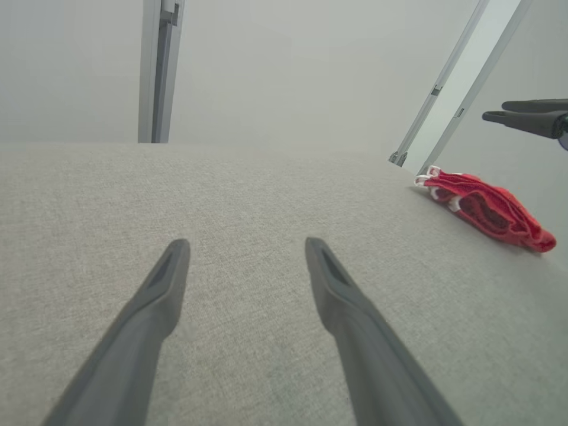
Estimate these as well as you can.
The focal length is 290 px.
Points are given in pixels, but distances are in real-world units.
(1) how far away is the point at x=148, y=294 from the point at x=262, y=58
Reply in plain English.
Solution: Roughly 677 millimeters.
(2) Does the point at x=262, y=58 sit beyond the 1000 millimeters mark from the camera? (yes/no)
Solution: No
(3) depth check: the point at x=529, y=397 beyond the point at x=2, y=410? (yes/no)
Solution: Yes
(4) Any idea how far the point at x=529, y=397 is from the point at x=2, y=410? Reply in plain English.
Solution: Roughly 267 millimeters in a straight line.
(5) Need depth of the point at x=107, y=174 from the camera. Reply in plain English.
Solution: About 225 millimeters.
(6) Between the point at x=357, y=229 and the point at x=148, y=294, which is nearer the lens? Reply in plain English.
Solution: The point at x=148, y=294 is the nearer one.
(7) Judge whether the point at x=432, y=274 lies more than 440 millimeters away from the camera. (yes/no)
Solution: No
